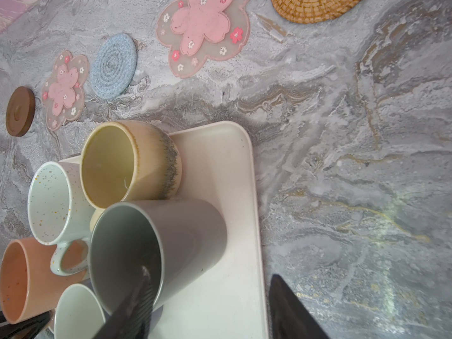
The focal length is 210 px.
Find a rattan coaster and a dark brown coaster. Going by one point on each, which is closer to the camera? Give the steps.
Rattan coaster: at (307, 2), depth ≈ 22.6 cm
Dark brown coaster: at (22, 105), depth ≈ 48.7 cm
Depths: 22.6 < 48.7
Closer to the camera: rattan coaster
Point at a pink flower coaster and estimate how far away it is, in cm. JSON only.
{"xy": [204, 23], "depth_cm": 28.8}
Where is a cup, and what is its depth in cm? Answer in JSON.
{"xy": [60, 210], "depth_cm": 29.1}
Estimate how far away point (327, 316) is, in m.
0.194
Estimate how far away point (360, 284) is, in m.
0.186
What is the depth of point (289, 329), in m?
0.071
